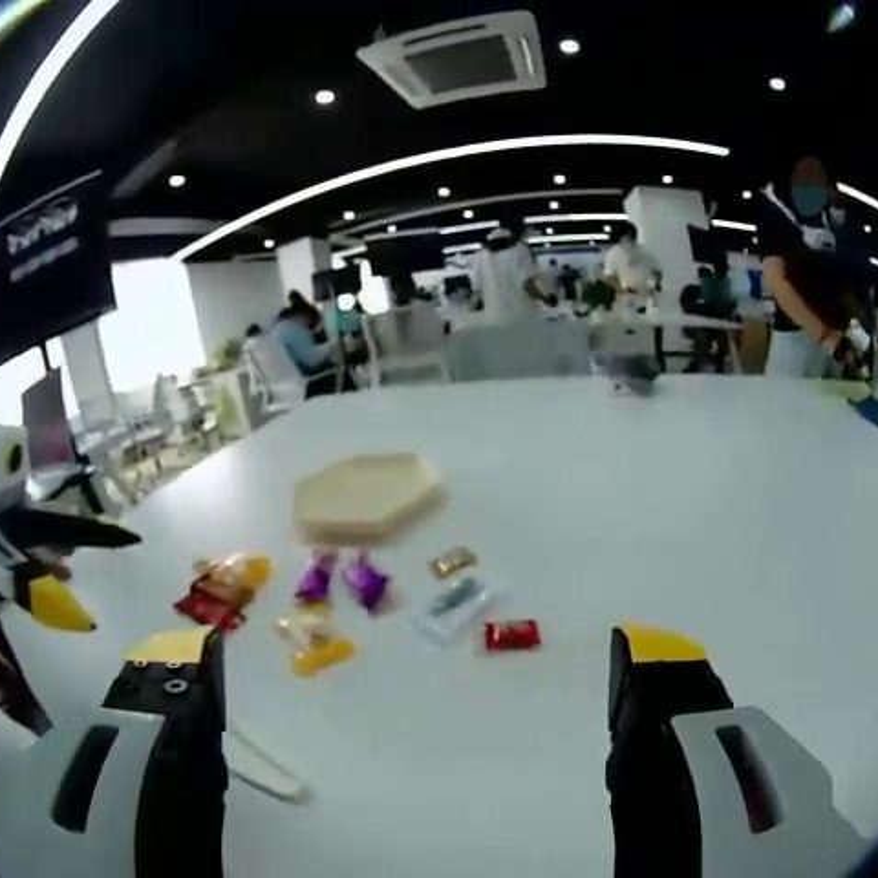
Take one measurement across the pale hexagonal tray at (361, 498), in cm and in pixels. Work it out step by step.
Real size ~ 19.9 cm
Edge pixels: (293, 509), (441, 488)
Size in the image = sqrt((441 - 293)**2 + (509 - 488)**2) = 149 px
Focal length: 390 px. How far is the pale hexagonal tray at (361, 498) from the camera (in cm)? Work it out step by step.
Depth = focal length * real size / size in the image = 390 * 19.9 / 149 = 52.1 cm
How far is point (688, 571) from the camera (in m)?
0.287
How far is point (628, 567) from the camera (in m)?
0.318
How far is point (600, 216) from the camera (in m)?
5.083
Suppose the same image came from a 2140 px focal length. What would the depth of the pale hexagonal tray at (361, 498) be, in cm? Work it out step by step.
Depth = focal length * real size / size in the image = 2140 * 19.9 / 149 = 285.8 cm
